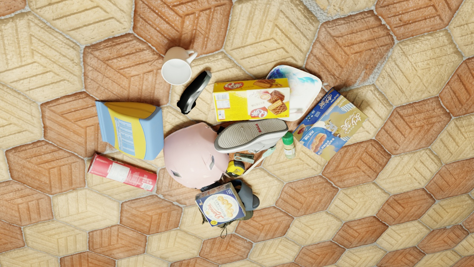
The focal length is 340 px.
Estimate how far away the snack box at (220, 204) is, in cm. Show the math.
Opposite edges: (200, 211), (239, 197)
True span across the view ≈ 15.4 cm
Span in the image = sqrt((239 - 200)^2 + (211 - 197)^2) = 41 px
Distance = focal length * true span / span in the image = 340 * 15.4 / 41 = 127.7 cm
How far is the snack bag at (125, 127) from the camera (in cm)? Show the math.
Opposite edges: (100, 129), (163, 129)
True span across the view ≈ 19.8 cm
Span in the image = 163 - 100 = 63 px
Distance = focal length * true span / span in the image = 340 * 19.8 / 63 = 106.9 cm
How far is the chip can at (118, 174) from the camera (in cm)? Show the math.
Opposite edges: (90, 162), (155, 184)
True span across the view ≈ 24.4 cm
Span in the image = sqrt((155 - 90)^2 + (184 - 162)^2) = 69 px
Distance = focal length * true span / span in the image = 340 * 24.4 / 69 = 120.2 cm
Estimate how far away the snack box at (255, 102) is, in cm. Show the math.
Opposite edges: (214, 102), (289, 97)
True span across the view ≈ 23.4 cm
Span in the image = sqrt((289 - 214)^2 + (102 - 97)^2) = 75 px
Distance = focal length * true span / span in the image = 340 * 23.4 / 75 = 106.1 cm
